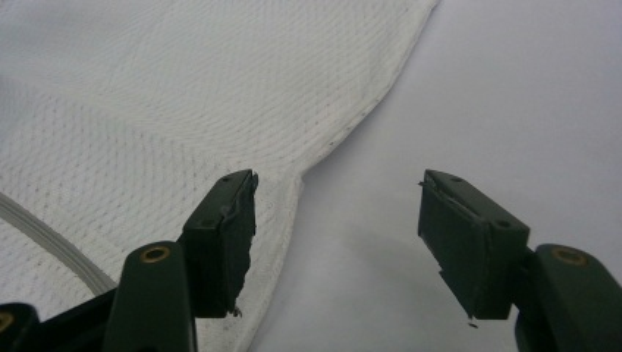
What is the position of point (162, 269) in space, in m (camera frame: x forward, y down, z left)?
(0.062, 0.018, 0.029)

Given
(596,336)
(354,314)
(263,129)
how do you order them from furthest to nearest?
(263,129)
(354,314)
(596,336)

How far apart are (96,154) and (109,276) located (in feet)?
0.275

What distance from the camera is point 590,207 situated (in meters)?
0.135

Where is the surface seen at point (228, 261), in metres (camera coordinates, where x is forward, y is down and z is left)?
(0.072, 0.020, 0.019)

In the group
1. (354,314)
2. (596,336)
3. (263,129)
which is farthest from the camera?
(263,129)

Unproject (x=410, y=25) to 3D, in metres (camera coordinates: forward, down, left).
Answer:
(0.198, -0.094, -0.062)

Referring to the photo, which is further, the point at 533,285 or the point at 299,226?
the point at 299,226

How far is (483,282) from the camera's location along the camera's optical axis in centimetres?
7.1

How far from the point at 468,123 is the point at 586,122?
54 mm

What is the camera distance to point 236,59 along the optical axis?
0.212 metres

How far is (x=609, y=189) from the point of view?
0.452ft

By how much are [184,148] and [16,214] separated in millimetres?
104

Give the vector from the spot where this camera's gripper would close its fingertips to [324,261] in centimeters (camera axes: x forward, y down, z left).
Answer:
(2.5, 3.1, 0.3)

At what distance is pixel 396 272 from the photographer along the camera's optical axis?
0.436 feet

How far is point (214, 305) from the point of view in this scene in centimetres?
7.2

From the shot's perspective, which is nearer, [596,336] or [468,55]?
[596,336]

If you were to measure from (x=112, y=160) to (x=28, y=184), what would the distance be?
0.179ft

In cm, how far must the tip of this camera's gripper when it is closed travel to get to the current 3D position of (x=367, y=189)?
4.3

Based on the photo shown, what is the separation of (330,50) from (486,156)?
0.363ft

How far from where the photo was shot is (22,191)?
0.188m

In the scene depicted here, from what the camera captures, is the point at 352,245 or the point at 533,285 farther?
the point at 352,245

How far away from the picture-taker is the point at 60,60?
24.4cm

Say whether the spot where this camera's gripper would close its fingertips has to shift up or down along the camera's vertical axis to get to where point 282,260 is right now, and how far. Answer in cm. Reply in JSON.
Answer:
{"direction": "down", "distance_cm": 3.1}

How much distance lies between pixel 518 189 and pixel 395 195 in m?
0.055

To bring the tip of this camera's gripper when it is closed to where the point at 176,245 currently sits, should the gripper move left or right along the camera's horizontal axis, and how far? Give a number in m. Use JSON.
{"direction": "left", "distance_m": 0.038}

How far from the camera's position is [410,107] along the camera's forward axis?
6.79 inches
